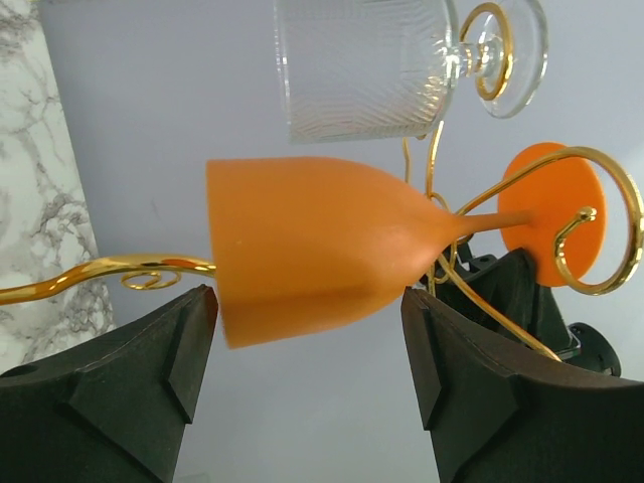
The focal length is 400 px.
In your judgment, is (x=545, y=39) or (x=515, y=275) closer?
(x=545, y=39)

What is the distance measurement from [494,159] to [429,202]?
470mm

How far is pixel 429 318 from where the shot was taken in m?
0.113

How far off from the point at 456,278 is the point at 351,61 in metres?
0.185

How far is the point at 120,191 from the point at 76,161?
61 millimetres

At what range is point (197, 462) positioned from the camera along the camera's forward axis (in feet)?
2.090

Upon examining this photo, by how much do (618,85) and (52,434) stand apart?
0.774 meters

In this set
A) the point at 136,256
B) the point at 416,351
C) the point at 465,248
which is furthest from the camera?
the point at 465,248

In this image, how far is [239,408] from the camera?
62.8 cm

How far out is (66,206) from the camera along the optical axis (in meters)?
0.445

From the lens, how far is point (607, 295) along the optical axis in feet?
2.212

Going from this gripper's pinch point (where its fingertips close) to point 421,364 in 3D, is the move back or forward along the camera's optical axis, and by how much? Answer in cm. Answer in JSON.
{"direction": "back", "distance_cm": 2.7}

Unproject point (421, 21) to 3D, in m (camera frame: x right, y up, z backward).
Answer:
(0.039, 0.092, -0.160)

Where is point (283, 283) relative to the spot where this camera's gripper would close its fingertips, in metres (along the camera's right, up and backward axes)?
(-0.009, 0.005, -0.002)

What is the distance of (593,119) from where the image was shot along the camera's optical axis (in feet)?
1.977

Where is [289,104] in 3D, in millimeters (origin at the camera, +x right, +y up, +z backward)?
(-15, 59, -162)

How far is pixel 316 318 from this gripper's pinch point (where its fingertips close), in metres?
0.018

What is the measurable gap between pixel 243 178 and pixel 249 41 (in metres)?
0.438

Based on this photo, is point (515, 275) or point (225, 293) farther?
point (515, 275)

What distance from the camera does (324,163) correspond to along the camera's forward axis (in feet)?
0.582

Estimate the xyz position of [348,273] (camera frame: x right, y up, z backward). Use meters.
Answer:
(0.009, -0.011, -0.157)

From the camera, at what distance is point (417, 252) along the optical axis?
6.85 inches

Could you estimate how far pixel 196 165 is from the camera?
1.766 feet

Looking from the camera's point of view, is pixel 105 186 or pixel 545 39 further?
pixel 105 186

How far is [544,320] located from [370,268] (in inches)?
5.39

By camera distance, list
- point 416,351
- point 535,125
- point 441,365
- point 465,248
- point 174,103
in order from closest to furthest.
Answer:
point 441,365, point 416,351, point 465,248, point 174,103, point 535,125

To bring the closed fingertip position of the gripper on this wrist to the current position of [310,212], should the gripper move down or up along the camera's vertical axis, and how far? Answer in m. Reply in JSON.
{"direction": "up", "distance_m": 0.032}
